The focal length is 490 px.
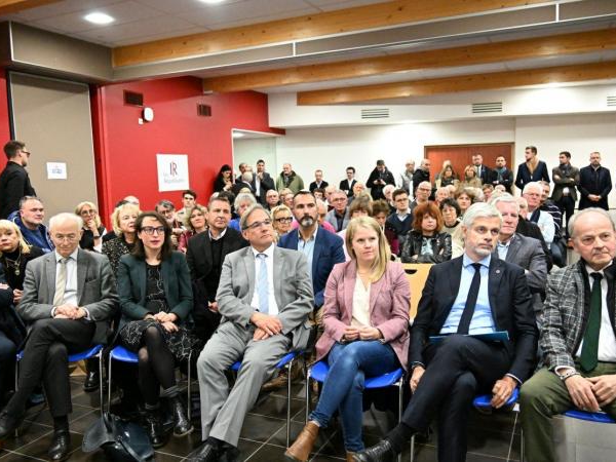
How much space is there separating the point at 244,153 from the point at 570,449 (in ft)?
36.0

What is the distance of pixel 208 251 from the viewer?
347cm

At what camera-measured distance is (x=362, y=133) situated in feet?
39.8

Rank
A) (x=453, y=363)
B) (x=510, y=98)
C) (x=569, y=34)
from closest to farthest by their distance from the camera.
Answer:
(x=453, y=363) < (x=569, y=34) < (x=510, y=98)

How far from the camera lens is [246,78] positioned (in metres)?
8.69

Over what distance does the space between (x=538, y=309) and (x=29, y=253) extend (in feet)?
10.7

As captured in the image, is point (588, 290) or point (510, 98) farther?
point (510, 98)

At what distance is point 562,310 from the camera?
7.49 ft

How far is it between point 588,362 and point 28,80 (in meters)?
6.56

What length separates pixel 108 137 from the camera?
714cm

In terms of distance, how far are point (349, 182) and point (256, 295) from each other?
8.61 meters

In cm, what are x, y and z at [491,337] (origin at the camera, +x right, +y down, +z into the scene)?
(84, 49, 227)

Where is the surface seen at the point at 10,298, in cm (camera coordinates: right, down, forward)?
(-184, 42, 301)

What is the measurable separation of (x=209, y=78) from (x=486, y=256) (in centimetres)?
774

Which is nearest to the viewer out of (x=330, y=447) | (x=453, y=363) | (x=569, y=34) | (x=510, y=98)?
(x=453, y=363)

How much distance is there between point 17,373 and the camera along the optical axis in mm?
2951

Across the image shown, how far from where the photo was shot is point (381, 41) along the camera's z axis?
213 inches

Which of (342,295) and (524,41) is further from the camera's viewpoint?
(524,41)

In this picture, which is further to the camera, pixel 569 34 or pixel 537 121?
pixel 537 121

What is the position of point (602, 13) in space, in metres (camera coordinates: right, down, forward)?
(2.72, -2.01, 4.57)

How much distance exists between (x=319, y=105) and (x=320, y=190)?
388 cm

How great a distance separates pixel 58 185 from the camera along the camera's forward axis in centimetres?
646

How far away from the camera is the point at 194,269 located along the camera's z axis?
3481 millimetres
